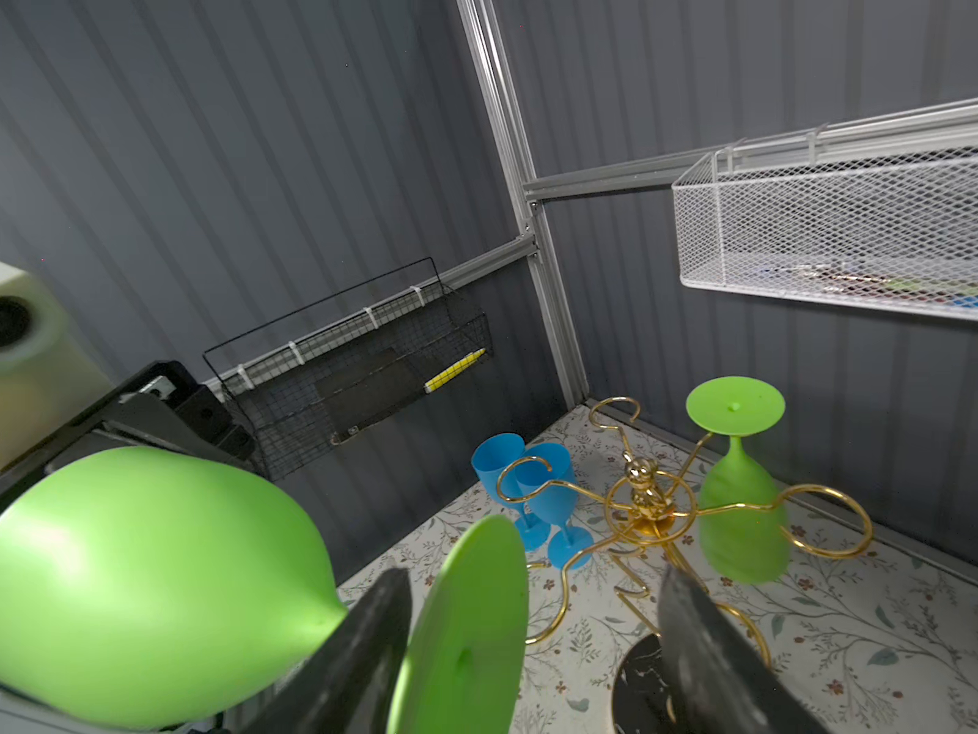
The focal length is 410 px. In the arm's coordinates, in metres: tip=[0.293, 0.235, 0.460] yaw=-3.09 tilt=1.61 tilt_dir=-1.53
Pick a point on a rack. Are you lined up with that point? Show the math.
Rack: at (639, 502)
Spot straight below the gripper: below the image
Error right in the image ~ 0.045 m
Error up in the image ~ 0.167 m
Image right, in the arm's axes = (cos(yaw), sin(yaw)) = (cos(-3.09), sin(-3.09)) = (-0.999, -0.052)
Image up, in the arm's axes = (-sin(yaw), cos(yaw)) = (0.052, -0.999)
Move = error right * image right + error up * image up = 0.045 * (-0.999, -0.052) + 0.167 * (0.052, -0.999) = (-0.036, -0.169) m
New position = tip + move = (0.293, 0.235) + (-0.036, -0.169) = (0.257, 0.066) m
Distance to move = sqrt((-0.036)**2 + (-0.169)**2) = 0.173 m
Lined up (within 0.02 m)? 0.173 >= 0.02, so no
